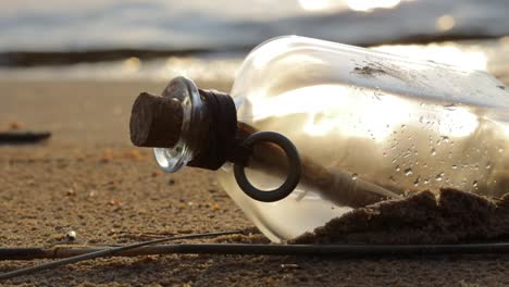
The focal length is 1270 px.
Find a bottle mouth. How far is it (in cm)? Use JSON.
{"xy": [189, 116], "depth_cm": 44.1}
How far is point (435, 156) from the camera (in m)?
0.477
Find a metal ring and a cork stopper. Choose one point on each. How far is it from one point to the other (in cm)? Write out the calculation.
Metal ring: at (292, 171), depth ≈ 43.6 cm
Cork stopper: at (156, 121), depth ≈ 43.4 cm
Difference in the image plane ≈ 5.0 cm
Depth difference = 43.6 - 43.4 = 0.2 cm
Straight-line distance = sqrt(difference in the image plane^2 + depth difference^2) = sqrt(5.0^2 + 0.2^2) = 5.0 cm
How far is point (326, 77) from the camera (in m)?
0.475
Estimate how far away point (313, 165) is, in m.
0.456
